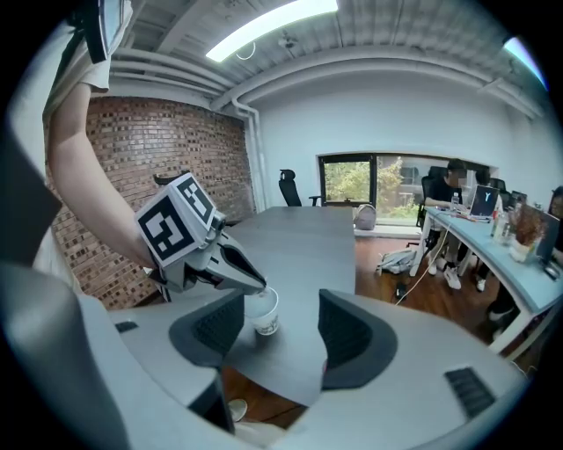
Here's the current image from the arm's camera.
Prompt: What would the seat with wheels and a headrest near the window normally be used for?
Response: Sitting at a desk

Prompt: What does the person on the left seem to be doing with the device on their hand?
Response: Gripping a cup on the table

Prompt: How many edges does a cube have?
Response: 12 edges

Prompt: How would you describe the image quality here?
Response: It is a bit soft, with strong fisheye distortion and dark corners.

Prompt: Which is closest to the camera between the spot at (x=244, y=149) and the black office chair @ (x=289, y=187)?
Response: Of the spot at (x=244, y=149) and the black office chair @ (x=289, y=187), the shallower in depth is the black office chair @ (x=289, y=187).

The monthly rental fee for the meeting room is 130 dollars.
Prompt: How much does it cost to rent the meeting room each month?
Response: The meeting room costs 130 dollars a month to rent.

